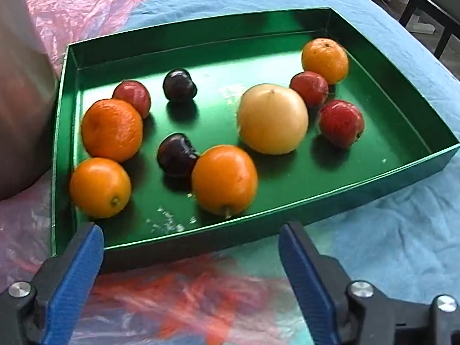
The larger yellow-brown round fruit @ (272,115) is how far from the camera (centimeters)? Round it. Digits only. 20
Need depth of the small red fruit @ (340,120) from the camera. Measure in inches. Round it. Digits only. 8
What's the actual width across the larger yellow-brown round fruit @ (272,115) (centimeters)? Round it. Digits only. 5
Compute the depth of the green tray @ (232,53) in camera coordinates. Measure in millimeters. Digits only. 309
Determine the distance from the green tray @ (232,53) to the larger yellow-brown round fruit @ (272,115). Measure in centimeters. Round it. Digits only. 13
